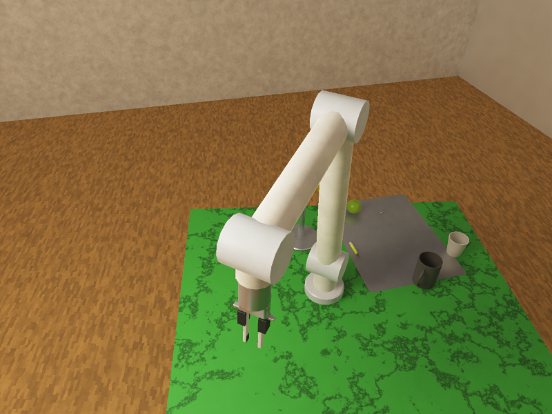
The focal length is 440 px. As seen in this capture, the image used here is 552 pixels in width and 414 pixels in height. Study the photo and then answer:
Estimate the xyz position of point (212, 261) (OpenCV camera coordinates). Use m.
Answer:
(-0.239, 0.205, 1.665)

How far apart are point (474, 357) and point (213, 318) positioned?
83.6cm

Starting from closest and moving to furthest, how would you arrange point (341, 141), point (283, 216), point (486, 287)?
point (283, 216)
point (341, 141)
point (486, 287)

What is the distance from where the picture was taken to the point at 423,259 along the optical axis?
1.598 metres

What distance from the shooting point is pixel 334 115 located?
39.99 inches

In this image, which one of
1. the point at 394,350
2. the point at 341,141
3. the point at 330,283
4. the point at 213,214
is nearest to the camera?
the point at 341,141

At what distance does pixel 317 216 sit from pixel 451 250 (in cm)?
54.9

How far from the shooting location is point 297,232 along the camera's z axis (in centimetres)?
177.9

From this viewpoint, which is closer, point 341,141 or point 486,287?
point 341,141

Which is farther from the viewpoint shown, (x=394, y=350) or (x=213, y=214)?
(x=213, y=214)

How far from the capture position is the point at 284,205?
0.856m

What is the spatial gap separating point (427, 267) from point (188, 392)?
87.4 centimetres

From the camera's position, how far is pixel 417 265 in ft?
5.105

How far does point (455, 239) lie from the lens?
67.93 inches

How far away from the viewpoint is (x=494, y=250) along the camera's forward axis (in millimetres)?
2667

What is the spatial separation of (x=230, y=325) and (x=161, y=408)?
0.719 metres

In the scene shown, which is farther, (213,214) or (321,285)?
(213,214)

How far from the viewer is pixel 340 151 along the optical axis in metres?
1.098

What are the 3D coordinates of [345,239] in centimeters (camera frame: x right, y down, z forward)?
(28.0, 12.9, 177.7)

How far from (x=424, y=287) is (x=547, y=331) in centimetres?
111.2

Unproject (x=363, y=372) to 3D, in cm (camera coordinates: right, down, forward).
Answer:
(26.4, 49.8, 132.3)

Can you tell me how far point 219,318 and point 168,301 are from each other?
935mm

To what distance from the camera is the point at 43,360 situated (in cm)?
203.2
